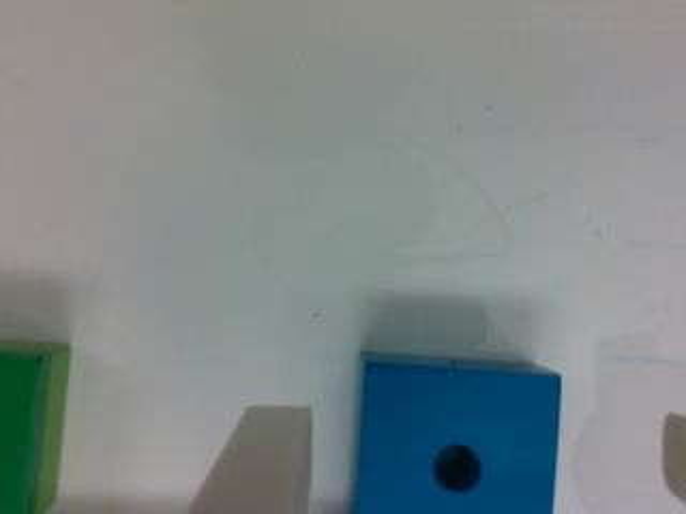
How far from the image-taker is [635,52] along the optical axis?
0.247 meters

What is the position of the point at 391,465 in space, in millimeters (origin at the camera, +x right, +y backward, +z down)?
(15, -215, 68)

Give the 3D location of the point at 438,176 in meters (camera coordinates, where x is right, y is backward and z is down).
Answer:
(0.035, -0.242, -0.029)

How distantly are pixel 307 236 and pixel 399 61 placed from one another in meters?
0.073

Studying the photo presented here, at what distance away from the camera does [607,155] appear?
0.246 meters

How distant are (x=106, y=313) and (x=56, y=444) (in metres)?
0.047

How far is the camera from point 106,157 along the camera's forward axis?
236 millimetres

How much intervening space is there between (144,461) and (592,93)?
21.1cm

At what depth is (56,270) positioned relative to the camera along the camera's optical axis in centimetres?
23.4

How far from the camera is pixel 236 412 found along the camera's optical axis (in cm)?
23.6

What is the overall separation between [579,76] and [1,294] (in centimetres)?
22.3

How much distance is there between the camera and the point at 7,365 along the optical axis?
0.208 meters

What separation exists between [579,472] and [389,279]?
10.0cm

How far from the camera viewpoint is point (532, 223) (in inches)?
9.61

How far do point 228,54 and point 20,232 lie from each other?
9.7cm

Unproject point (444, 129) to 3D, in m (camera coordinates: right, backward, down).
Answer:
(0.037, -0.243, -0.047)

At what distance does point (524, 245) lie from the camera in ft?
0.799

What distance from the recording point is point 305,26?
9.46 inches
